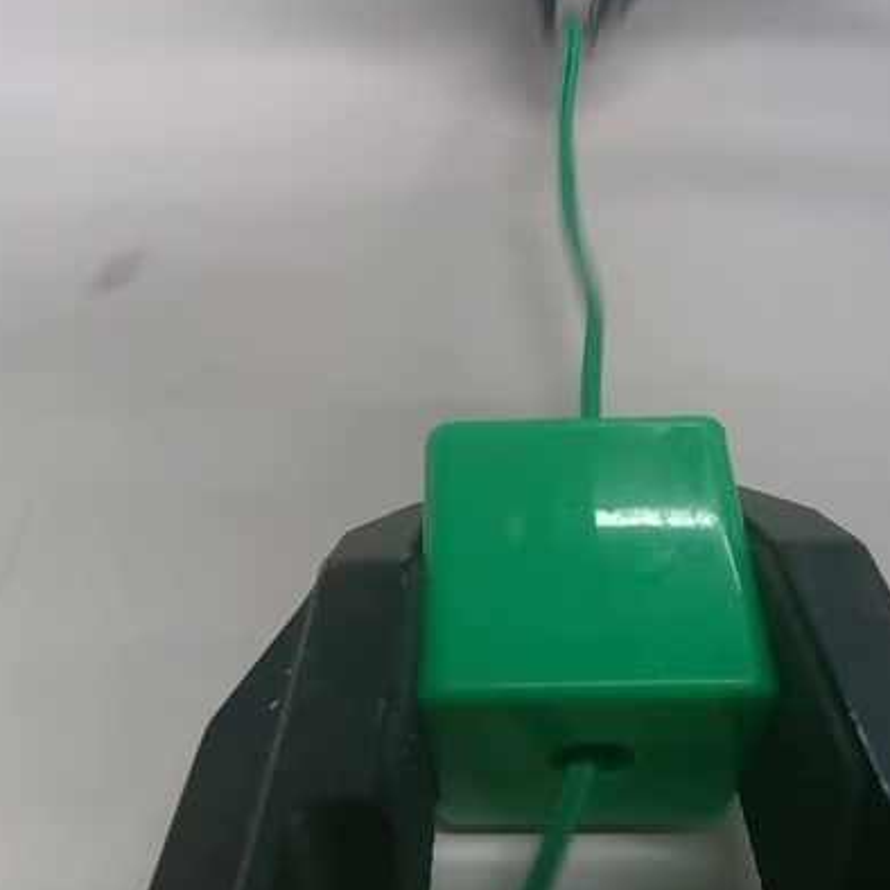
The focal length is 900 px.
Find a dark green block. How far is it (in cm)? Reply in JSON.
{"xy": [595, 590], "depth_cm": 7.4}
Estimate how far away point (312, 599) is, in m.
0.071
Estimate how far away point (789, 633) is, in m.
0.069
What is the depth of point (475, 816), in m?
0.083
